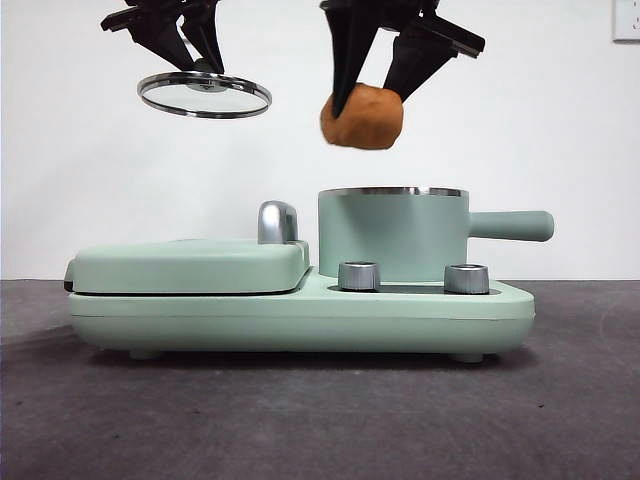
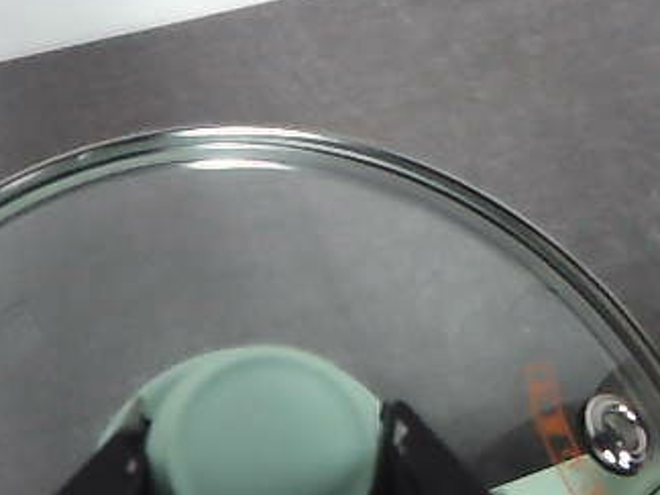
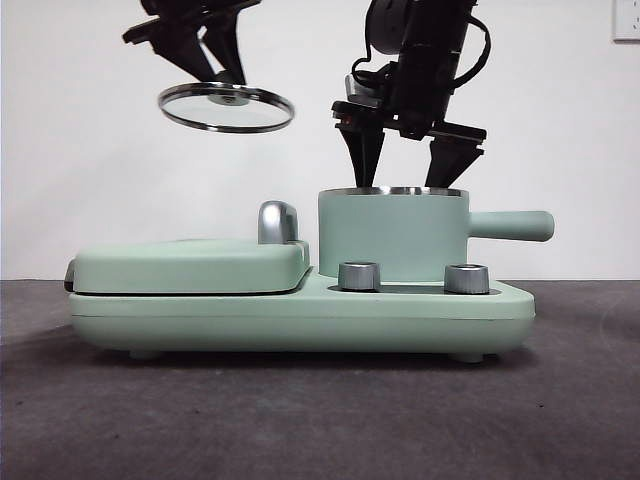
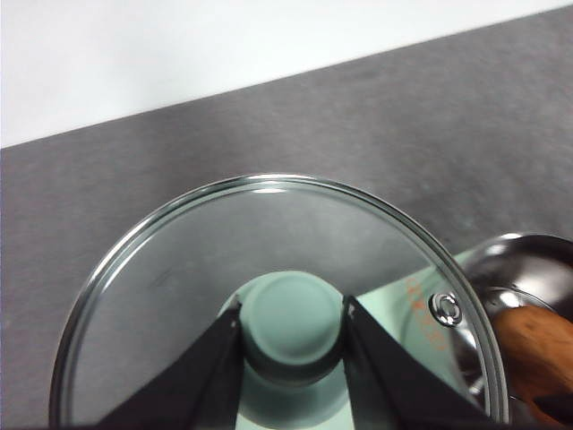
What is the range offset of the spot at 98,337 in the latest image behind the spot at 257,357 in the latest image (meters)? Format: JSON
{"answer_m": 0.045}
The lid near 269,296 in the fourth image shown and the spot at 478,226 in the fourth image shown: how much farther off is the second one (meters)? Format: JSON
{"answer_m": 0.353}
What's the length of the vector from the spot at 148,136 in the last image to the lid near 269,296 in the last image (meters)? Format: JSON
{"answer_m": 0.421}
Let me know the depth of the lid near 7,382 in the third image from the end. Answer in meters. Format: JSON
{"answer_m": 0.164}
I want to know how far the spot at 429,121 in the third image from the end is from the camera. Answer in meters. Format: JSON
{"answer_m": 0.528}
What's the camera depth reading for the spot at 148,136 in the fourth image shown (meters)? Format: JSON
{"answer_m": 0.480}
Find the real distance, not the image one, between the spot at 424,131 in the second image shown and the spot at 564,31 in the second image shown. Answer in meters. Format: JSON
{"answer_m": 0.123}
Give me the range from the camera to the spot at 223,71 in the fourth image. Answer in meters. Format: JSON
{"answer_m": 0.496}
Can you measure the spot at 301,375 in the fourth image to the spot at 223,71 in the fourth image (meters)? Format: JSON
{"answer_m": 0.457}
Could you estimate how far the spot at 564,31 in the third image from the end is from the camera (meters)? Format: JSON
{"answer_m": 0.575}
